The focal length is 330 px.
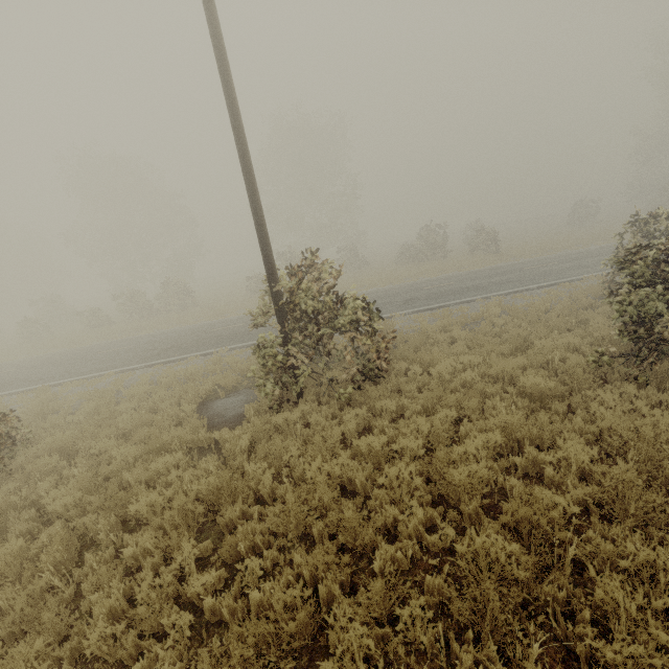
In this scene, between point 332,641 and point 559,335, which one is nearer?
point 332,641

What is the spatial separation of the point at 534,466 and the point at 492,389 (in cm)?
218

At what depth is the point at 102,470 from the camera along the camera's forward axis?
661 cm

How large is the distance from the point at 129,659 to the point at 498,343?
10.1 meters

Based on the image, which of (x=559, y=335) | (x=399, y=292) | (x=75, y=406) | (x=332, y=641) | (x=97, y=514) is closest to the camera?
(x=332, y=641)

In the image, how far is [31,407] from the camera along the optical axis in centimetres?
1096

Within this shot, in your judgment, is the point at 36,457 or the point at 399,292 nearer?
the point at 36,457

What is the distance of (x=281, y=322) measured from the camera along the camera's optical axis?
7.97 meters

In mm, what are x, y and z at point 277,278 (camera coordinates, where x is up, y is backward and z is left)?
(1290, -7719, 1315)

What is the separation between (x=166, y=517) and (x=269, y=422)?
2.69 meters

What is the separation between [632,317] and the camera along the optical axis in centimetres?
626

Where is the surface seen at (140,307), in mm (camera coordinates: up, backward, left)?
(2078, -26078, 15117)

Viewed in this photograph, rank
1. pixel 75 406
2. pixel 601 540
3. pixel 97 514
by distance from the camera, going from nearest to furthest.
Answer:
pixel 601 540 < pixel 97 514 < pixel 75 406

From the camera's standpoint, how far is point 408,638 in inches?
134

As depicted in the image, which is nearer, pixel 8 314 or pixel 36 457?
pixel 36 457

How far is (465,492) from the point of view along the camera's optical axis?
473 cm

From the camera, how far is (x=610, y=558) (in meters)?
3.59

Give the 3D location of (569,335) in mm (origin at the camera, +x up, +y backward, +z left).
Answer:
(-15, -9438, -6621)

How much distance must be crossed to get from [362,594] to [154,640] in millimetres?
2418

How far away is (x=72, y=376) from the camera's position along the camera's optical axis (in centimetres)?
1418

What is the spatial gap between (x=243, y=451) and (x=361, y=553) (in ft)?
10.2
